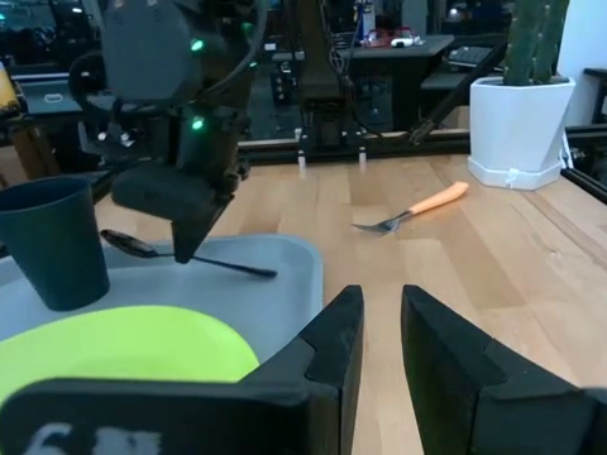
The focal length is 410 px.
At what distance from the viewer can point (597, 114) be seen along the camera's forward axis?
2.855 meters

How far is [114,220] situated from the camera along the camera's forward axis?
1.954 ft

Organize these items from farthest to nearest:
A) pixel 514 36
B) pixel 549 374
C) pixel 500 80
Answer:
pixel 500 80
pixel 514 36
pixel 549 374

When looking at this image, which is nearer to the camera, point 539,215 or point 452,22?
point 539,215

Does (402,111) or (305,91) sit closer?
(305,91)

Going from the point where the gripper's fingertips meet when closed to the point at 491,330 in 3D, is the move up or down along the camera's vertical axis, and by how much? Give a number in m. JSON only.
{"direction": "down", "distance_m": 0.067}

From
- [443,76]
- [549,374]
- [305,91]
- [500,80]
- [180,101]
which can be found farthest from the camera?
[443,76]

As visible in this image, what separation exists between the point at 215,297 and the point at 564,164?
575 millimetres

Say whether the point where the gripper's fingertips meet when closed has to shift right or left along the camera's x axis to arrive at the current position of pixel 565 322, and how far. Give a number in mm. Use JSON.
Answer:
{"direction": "right", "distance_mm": 203}

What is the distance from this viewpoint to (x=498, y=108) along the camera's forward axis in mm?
545

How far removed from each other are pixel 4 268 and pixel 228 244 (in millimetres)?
231

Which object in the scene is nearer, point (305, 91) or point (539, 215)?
point (539, 215)

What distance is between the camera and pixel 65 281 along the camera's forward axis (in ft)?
1.292

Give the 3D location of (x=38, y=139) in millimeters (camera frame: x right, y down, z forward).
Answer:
(-1793, -599, 2958)

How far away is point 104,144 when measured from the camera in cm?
35.2

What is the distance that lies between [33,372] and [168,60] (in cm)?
25.2

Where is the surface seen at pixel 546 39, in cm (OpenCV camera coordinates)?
(32.5, -25.2, 51.6)

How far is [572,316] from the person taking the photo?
1.089 feet

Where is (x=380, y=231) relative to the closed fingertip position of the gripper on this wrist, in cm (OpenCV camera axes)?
(7.5, -1.5, 39.3)

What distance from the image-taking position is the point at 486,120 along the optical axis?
0.568 meters

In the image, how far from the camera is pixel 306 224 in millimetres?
537

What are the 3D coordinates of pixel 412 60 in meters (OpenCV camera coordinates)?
(0.296, -0.452, 1.080)

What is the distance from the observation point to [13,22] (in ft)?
10.345

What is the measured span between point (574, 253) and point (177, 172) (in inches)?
16.12

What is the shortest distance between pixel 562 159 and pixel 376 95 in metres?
0.617

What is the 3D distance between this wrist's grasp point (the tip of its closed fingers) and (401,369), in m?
0.221

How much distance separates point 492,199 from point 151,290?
1.487 ft
